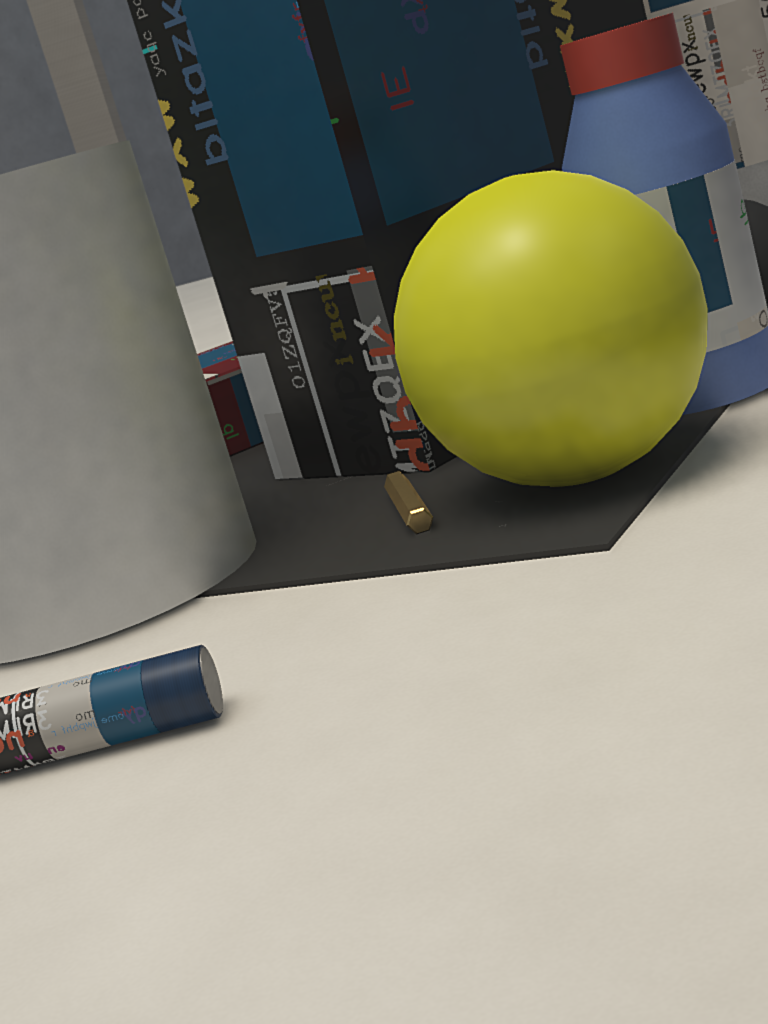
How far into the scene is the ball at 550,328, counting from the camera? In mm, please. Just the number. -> 332
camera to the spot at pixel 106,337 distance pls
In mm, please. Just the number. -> 356
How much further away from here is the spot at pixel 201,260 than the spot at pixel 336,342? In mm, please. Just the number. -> 3966
